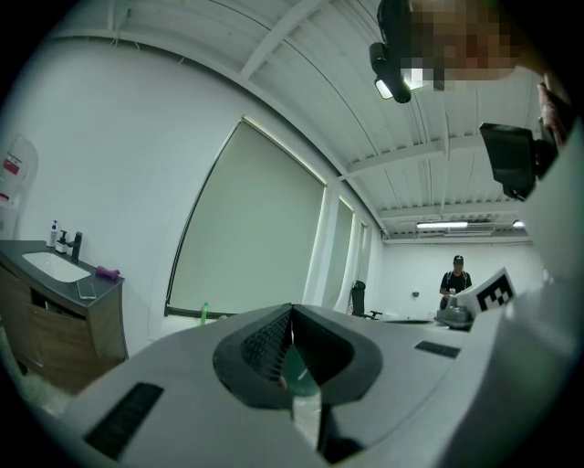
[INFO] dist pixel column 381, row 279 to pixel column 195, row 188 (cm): 480
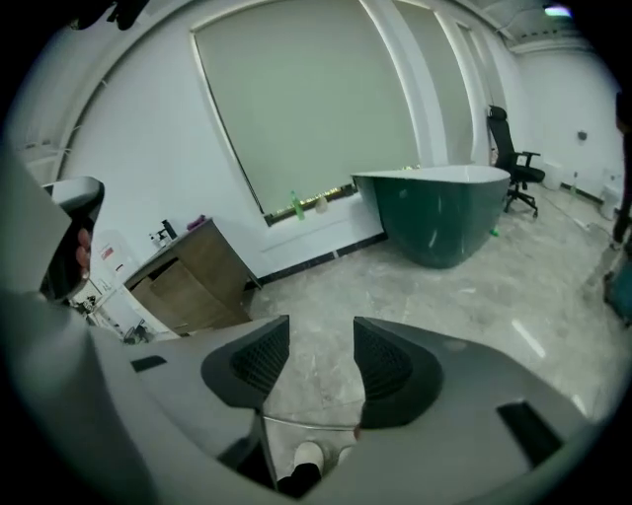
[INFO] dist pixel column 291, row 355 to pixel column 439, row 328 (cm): 80
